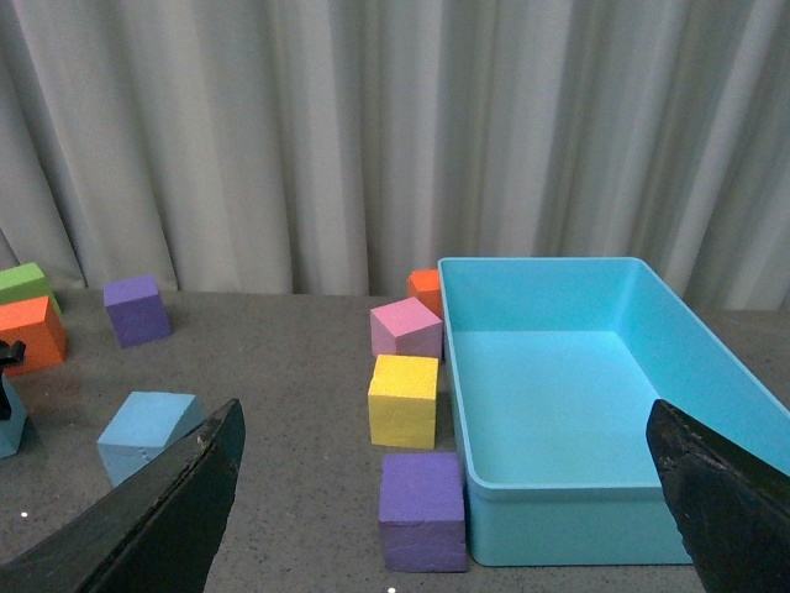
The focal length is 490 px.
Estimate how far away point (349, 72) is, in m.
0.570
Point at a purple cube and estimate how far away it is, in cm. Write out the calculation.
Pixel: (421, 503)
Endpoints: (379, 514), (463, 511)
Span in the image = √((463 - 379)² + (514 - 511)²) = 84 px
Physical span ≈ 5.7 cm
Depth = focal length · physical span / span in the image = 490 · 5.7 / 84 = 33.2 cm
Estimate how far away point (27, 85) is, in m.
0.602
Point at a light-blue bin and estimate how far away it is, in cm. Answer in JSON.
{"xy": [563, 351], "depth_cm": 59.0}
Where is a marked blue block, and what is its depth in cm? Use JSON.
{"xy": [152, 419], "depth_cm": 41.4}
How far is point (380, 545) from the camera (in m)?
0.378
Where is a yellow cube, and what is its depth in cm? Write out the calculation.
Pixel: (401, 394)
Endpoints: (400, 446), (404, 356)
Span in the image = √((404 - 400)² + (446 - 356)²) = 90 px
Physical span ≈ 8.4 cm
Depth = focal length · physical span / span in the image = 490 · 8.4 / 90 = 45.7 cm
